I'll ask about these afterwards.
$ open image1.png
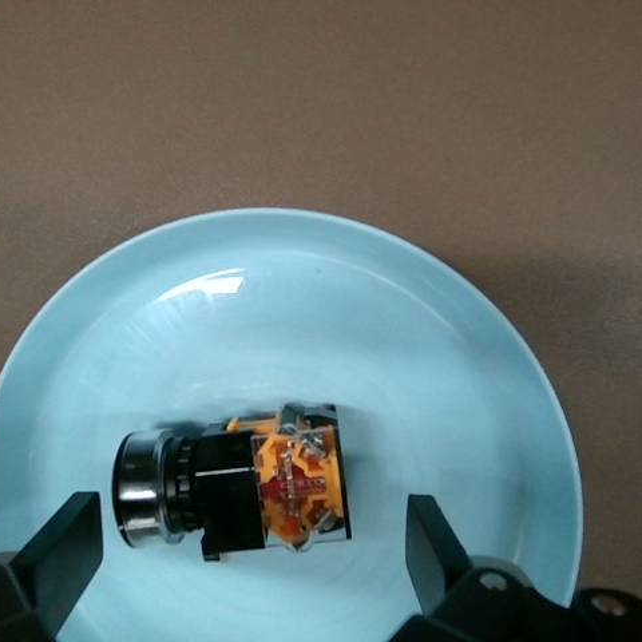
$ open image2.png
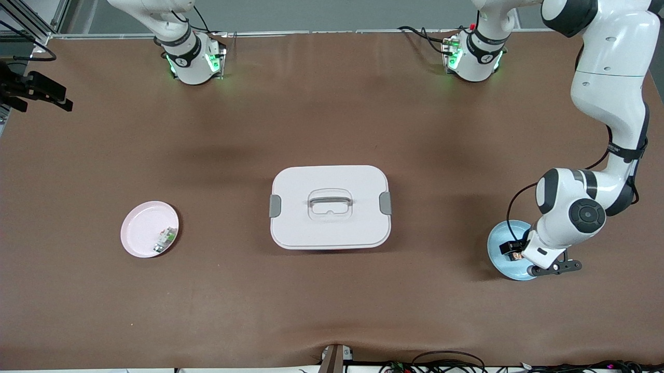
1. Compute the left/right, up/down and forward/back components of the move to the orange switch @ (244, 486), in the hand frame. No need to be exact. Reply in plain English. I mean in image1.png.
0 cm to the left, 2 cm up and 2 cm back in the hand's frame.
